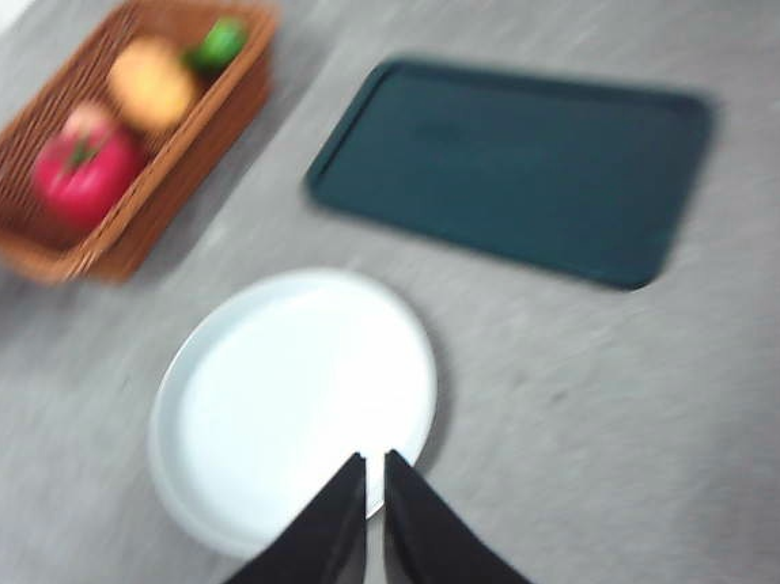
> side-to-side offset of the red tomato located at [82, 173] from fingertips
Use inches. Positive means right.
-8.9
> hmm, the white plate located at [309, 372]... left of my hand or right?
left
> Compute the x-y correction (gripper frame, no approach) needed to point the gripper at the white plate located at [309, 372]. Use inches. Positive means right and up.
[-1.7, -4.1]
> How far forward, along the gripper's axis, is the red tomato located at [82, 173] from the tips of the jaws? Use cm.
38.7
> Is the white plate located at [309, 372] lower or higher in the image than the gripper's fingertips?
higher
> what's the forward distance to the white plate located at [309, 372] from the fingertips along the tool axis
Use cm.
26.1
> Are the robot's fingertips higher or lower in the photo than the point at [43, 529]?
higher
